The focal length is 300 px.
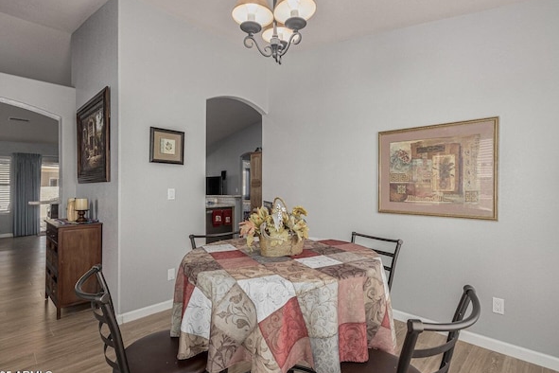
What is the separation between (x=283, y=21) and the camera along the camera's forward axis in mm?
1919

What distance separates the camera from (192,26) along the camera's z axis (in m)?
3.35

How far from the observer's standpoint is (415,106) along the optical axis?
9.01 ft

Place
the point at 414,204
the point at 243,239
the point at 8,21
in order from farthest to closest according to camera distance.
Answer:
the point at 8,21, the point at 414,204, the point at 243,239

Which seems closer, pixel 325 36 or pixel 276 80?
pixel 325 36

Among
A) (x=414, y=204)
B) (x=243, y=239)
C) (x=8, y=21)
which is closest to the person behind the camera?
(x=243, y=239)

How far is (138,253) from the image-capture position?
9.63ft

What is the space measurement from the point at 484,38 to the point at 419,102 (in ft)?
2.17

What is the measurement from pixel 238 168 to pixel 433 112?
695cm

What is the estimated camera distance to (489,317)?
7.68 feet

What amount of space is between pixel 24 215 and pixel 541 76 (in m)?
10.6

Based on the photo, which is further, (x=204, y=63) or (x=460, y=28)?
(x=204, y=63)

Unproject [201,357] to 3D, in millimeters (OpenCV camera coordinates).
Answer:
(-347, 767, 1336)

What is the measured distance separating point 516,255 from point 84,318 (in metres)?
3.83

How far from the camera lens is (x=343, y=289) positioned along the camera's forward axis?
1.29 meters

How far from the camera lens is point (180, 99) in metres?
3.25

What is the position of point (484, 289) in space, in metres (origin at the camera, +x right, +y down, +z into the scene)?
(1.68, 0.84, 2.37)

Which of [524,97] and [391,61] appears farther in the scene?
[391,61]

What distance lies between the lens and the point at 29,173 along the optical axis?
27.1 ft

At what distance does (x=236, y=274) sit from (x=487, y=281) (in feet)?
7.13

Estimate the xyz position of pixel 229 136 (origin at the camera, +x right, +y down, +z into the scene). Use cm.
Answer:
(-155, -154, 935)

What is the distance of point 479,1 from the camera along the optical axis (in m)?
2.33

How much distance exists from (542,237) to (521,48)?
4.68 feet
